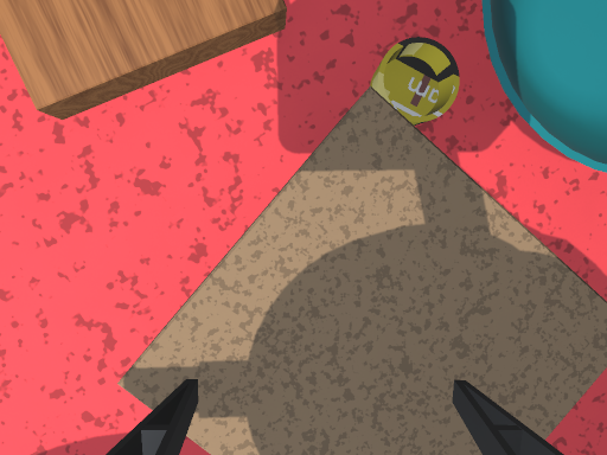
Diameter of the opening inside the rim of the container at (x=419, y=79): 2.8 cm
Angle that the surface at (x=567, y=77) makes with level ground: 0°
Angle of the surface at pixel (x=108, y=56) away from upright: 90°
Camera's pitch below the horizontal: 84°
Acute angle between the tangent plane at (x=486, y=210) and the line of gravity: 90°
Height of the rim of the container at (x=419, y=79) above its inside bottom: 1.3 cm
